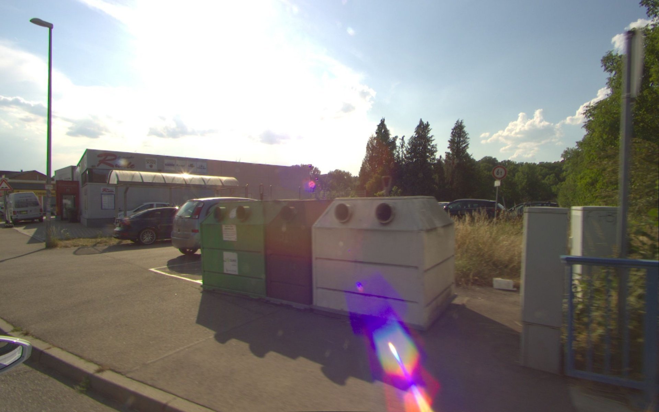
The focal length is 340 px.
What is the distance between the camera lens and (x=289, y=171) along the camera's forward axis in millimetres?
30293

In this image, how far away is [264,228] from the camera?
4.90m

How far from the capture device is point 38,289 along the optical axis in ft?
19.3

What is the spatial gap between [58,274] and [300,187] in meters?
24.3

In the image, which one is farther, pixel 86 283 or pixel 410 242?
pixel 86 283

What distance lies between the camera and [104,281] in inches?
256

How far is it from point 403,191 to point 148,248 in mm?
31425

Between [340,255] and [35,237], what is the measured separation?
18882 millimetres

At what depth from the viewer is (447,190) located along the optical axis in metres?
38.6

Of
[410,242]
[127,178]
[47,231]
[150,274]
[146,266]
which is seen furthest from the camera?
[47,231]

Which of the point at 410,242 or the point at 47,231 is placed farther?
the point at 47,231

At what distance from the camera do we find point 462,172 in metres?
40.7

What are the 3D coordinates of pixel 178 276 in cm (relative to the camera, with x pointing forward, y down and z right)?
(684, 125, -307)

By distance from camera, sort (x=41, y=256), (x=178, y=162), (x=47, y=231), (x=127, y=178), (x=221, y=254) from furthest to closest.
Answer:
(x=178, y=162), (x=47, y=231), (x=127, y=178), (x=41, y=256), (x=221, y=254)

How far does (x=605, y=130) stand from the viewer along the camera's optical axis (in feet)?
49.8

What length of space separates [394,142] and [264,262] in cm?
3866

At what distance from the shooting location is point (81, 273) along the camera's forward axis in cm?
732

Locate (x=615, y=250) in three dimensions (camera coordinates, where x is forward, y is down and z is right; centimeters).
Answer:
(421, 46, 358)

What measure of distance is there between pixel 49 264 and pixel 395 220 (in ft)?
31.0

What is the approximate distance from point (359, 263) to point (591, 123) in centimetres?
1858

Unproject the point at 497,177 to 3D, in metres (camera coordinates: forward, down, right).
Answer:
(14.53, -1.43, 7.24)

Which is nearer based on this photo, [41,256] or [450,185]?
[41,256]

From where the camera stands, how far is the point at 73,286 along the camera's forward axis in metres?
6.15
